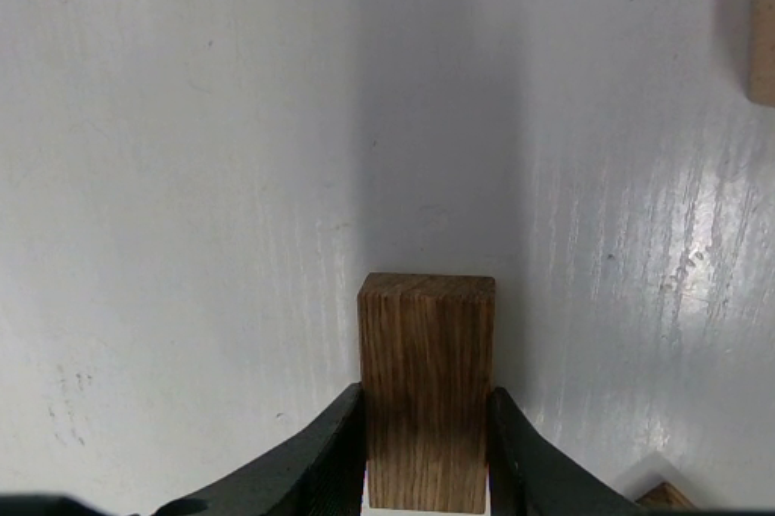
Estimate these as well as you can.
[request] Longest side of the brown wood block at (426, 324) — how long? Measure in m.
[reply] ~0.058 meters
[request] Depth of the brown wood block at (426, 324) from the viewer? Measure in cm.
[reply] ~12.8 centimeters
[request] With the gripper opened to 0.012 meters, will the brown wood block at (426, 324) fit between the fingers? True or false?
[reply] false
